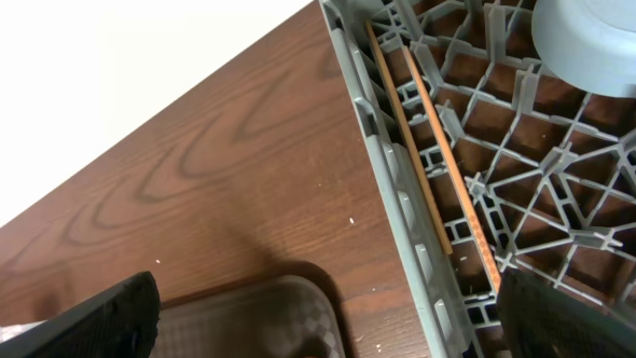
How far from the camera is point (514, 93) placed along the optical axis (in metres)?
0.273

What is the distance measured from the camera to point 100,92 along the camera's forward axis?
0.437 metres

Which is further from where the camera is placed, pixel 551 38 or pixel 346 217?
pixel 346 217

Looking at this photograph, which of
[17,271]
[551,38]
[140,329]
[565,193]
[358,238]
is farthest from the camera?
[17,271]

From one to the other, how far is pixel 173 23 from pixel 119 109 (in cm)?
17.5

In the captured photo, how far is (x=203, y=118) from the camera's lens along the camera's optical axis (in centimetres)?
47.7

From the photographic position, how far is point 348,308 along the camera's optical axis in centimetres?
35.0

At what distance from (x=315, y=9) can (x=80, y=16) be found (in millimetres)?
243

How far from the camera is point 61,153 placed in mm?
538

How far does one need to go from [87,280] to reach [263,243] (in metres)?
0.347

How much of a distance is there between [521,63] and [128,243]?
54.0 centimetres

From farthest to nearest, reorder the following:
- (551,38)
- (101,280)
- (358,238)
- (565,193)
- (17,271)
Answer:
(17,271) > (101,280) > (358,238) > (565,193) > (551,38)

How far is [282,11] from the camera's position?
0.411 m

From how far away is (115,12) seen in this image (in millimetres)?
340

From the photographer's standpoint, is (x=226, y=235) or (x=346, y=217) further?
(x=226, y=235)

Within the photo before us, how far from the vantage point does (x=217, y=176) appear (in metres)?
0.452

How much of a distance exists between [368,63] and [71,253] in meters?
0.578

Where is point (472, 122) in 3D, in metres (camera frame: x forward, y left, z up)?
(0.308, -0.138, 0.050)

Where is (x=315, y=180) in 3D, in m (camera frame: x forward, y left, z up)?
(0.384, 0.003, -0.002)

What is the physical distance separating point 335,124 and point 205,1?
0.615 feet

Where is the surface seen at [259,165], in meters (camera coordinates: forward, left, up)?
(0.423, 0.070, 0.016)

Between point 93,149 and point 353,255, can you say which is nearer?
point 353,255

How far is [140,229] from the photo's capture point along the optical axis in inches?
20.09
